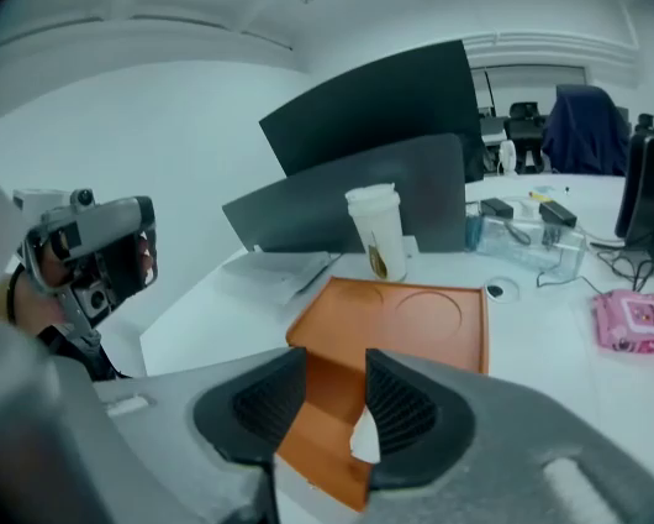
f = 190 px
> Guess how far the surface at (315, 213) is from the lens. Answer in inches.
The surface at (315, 213) has a depth from the camera of 19.6 inches.
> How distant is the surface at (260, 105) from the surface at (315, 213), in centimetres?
The actual distance between the surface at (315, 213) and the surface at (260, 105) is close to 220.2 centimetres.
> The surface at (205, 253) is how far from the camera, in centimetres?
The distance between the lens and the surface at (205, 253) is 133.7 centimetres.
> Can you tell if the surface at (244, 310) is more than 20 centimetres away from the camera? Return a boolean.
True
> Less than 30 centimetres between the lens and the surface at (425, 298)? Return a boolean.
True
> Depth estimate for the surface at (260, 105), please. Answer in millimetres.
In this image, the depth of the surface at (260, 105) is roughly 1717 millimetres.
